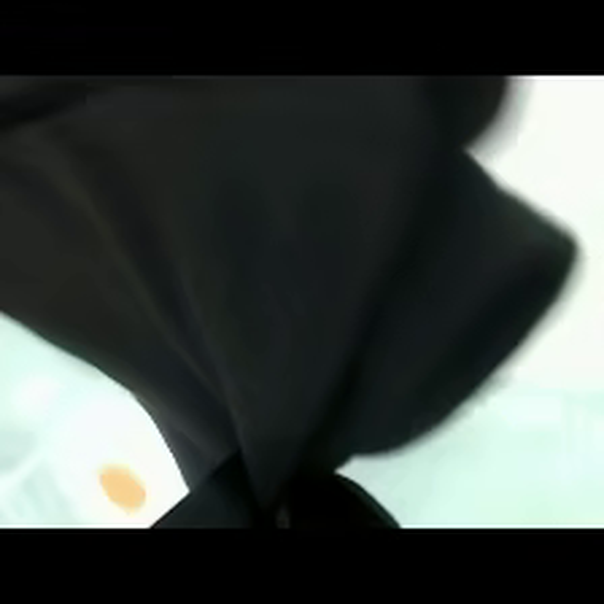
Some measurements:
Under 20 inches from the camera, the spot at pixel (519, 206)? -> Yep.
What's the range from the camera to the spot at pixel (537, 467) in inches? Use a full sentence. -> Along the camera's viewing axis, the spot at pixel (537, 467) is 11.4 inches out.
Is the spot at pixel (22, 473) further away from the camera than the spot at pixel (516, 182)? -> Yep.
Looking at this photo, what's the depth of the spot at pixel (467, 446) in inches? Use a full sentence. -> Relative to the camera, the spot at pixel (467, 446) sits at a depth of 11.9 inches.
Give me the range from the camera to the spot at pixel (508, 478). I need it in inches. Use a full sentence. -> From the lens, the spot at pixel (508, 478) is about 11.8 inches away.
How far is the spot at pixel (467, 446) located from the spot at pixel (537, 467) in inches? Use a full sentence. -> distance from the spot at pixel (467, 446) to the spot at pixel (537, 467) is roughly 1.3 inches
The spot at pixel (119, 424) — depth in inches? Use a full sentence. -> The distance between the lens and the spot at pixel (119, 424) is 15.9 inches.
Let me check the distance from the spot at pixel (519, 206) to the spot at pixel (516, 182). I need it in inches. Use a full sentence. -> The estimated distance from the spot at pixel (516, 182) to the spot at pixel (519, 206) is 0.4 inches.
